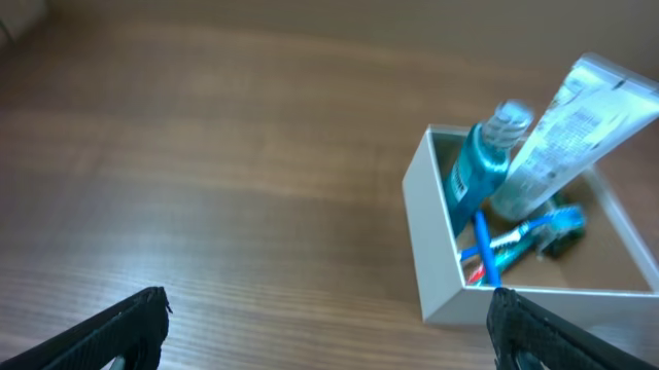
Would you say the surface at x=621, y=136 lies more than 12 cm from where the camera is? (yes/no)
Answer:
yes
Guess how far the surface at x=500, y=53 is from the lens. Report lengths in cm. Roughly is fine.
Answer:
Roughly 66 cm.
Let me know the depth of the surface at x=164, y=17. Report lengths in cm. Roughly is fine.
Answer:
Its depth is about 64 cm.
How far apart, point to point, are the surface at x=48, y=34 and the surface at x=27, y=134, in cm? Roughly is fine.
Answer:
About 25 cm apart.
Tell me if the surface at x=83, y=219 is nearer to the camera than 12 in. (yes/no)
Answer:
no
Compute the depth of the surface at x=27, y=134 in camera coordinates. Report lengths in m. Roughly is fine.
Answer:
I'd estimate 0.44 m.
